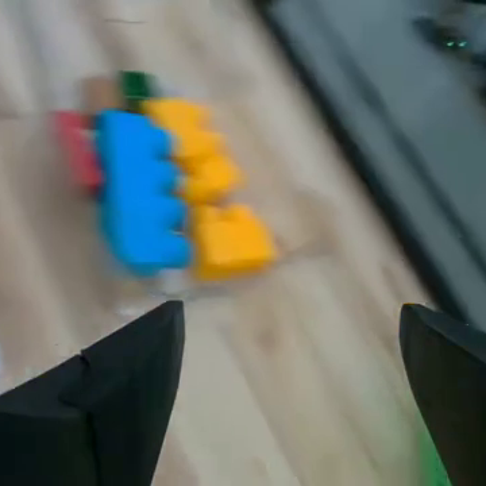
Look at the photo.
<question>Check whether the large blue studded plastic brick at pixel x=142, y=211 measures more than 32 mm from side to side.</question>
<answer>yes</answer>
<question>How far back from the lens is the large blue studded plastic brick at pixel x=142, y=211? Roughly is fine.</question>
<answer>about 319 mm</answer>
